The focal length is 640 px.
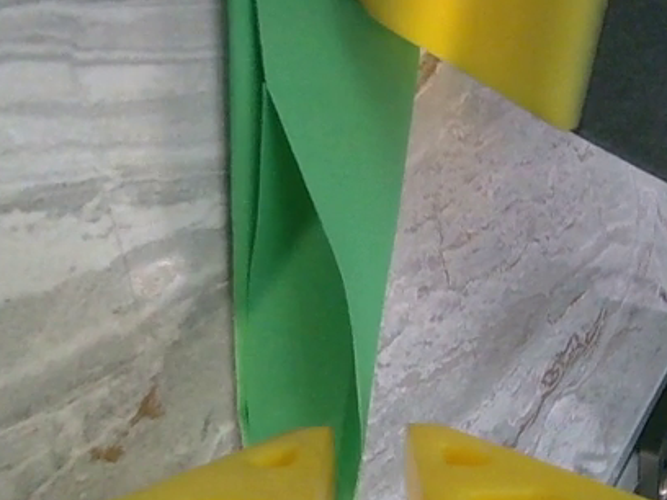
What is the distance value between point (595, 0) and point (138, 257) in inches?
2.57

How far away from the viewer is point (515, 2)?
0.078m

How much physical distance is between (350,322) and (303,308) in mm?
12

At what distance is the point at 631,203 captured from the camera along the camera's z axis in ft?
0.766

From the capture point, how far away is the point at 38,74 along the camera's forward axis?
72mm

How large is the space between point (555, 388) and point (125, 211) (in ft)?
0.539

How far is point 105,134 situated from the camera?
0.079 m

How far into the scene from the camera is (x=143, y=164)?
3.29 inches

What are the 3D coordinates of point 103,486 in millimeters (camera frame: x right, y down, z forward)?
(-31, 32, 89)

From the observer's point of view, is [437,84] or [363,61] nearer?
[363,61]

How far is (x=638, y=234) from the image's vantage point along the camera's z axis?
245mm

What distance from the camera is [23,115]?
7.2cm

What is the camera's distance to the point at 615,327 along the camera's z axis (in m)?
0.243

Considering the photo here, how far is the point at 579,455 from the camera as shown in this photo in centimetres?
23.7

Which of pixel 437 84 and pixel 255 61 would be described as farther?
pixel 437 84

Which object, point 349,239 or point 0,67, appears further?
point 349,239

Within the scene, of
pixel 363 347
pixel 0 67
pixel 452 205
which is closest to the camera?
pixel 0 67

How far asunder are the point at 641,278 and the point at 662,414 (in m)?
0.091

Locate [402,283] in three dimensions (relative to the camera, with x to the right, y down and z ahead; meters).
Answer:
(0.014, 0.007, 0.132)

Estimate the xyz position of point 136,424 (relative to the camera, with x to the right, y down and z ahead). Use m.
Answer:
(-0.027, 0.024, 0.090)

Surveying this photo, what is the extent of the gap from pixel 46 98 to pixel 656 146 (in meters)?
0.074

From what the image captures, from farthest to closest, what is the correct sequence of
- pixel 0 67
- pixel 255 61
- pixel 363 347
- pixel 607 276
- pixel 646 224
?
pixel 646 224 > pixel 607 276 > pixel 363 347 > pixel 255 61 > pixel 0 67
